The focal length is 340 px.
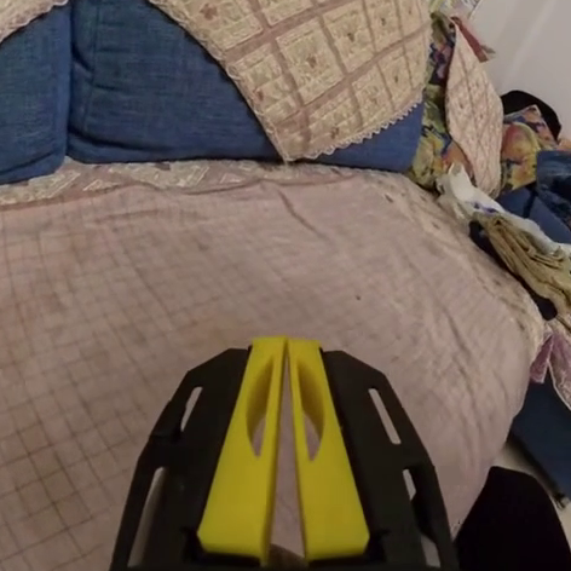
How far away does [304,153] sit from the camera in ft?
3.61

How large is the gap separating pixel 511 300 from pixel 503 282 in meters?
0.13

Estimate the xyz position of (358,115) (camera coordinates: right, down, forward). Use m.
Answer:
(0.257, -0.615, 1.146)

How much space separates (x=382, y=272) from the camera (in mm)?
842

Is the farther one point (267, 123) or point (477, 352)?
point (267, 123)

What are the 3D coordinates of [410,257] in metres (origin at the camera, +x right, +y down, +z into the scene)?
(0.375, -0.093, 0.991)

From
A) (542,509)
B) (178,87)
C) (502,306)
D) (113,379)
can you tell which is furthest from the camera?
(502,306)

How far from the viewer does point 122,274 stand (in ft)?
1.69

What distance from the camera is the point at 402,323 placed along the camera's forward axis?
710 mm

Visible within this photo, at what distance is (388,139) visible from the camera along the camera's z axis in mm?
1379

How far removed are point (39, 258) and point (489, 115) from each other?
9.013 ft

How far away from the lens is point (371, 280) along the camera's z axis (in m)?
0.80

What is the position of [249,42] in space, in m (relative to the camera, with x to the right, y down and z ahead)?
(-0.091, -0.631, 0.772)

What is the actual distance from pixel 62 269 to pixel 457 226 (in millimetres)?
1645

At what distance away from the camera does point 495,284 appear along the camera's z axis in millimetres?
1235

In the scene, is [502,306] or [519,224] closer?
[502,306]

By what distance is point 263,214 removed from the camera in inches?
31.98

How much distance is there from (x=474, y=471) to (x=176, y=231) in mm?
724

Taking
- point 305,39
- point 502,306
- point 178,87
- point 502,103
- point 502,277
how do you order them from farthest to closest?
point 502,103, point 502,277, point 502,306, point 305,39, point 178,87

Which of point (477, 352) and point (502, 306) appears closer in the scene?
point (477, 352)

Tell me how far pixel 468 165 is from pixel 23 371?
7.673ft

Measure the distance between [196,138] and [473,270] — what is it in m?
1.08

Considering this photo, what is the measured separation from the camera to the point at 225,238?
0.69 metres
